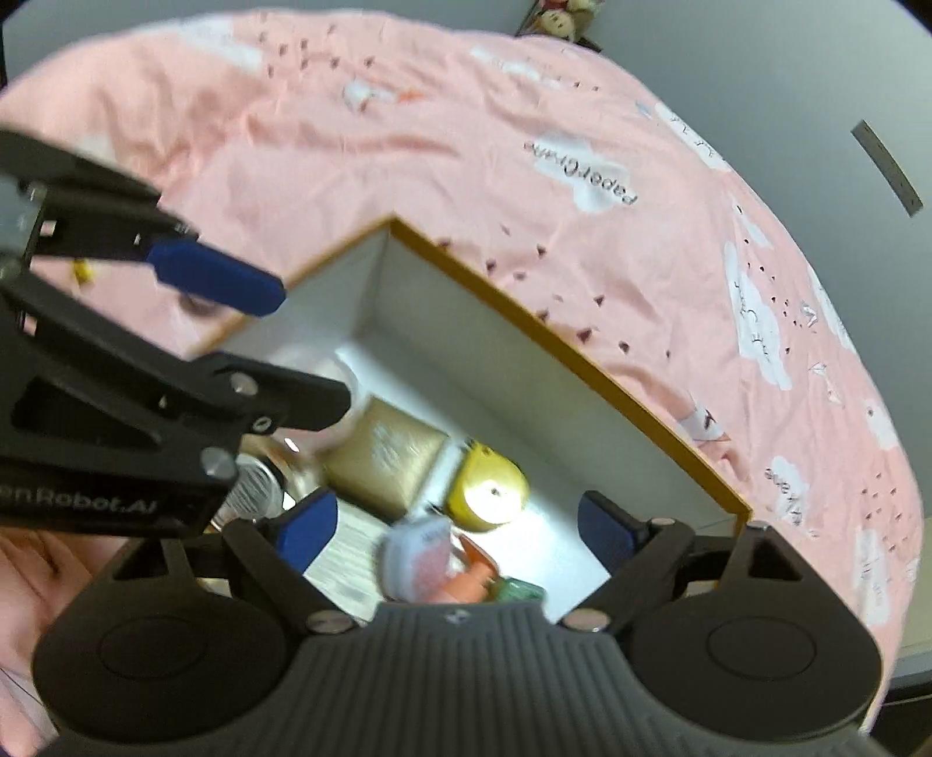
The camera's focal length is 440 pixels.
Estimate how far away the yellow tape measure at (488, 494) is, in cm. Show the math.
Physical size ≈ 4.9 cm
Edges: (453, 477), (522, 511)
Size in pixels = √((522 − 453)² + (511 − 477)²) = 77 px
Depth = focal length × physical size / size in pixels = 440 × 4.9 / 77 = 28.0 cm
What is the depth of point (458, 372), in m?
0.31
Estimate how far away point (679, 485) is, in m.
0.24
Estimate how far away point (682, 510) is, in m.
0.25
